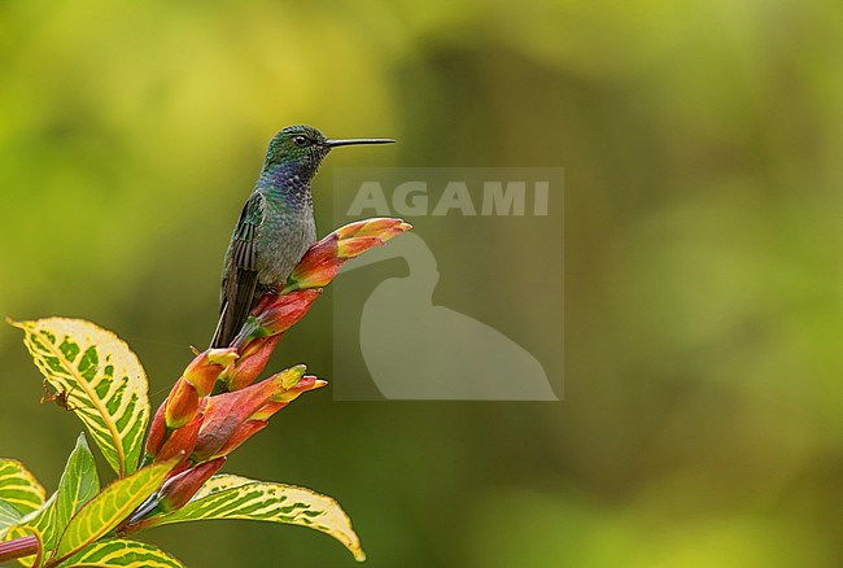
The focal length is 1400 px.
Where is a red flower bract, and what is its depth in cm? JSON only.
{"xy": [234, 374], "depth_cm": 53.4}
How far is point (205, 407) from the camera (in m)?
0.52
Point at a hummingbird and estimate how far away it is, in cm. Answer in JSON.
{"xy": [273, 223], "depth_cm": 65.1}
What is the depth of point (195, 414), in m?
0.51
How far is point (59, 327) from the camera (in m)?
0.51
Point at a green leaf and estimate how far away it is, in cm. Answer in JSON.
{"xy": [266, 508], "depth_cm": 53.8}
